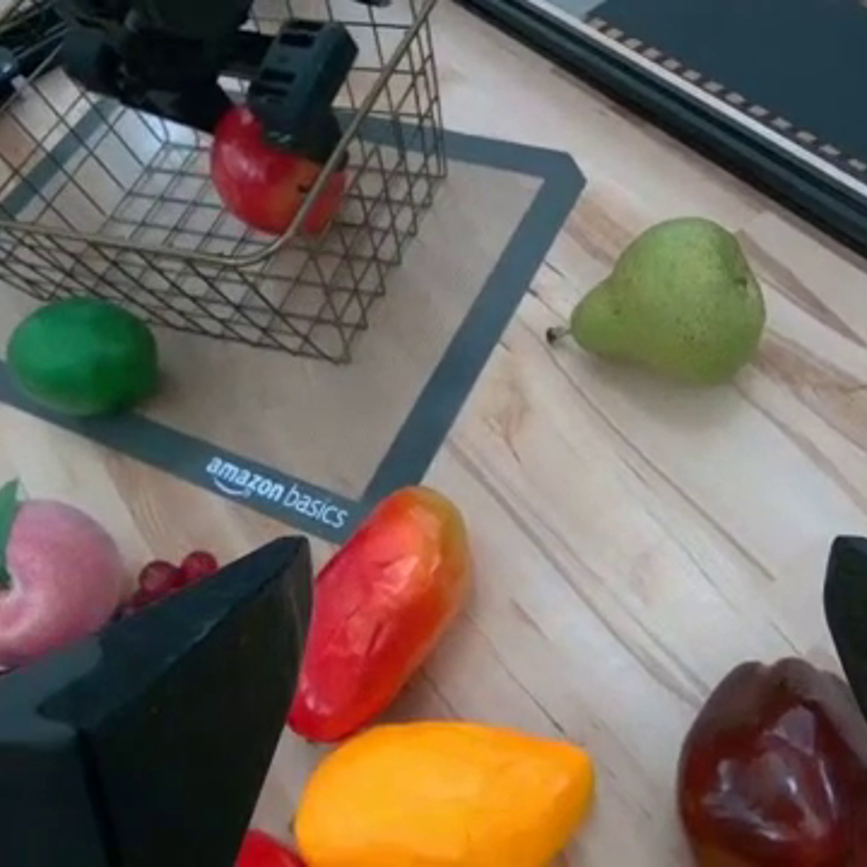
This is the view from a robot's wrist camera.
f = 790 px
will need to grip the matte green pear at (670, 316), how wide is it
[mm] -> 77mm
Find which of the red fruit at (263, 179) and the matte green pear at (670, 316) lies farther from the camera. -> the red fruit
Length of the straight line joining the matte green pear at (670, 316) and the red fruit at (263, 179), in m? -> 0.237m
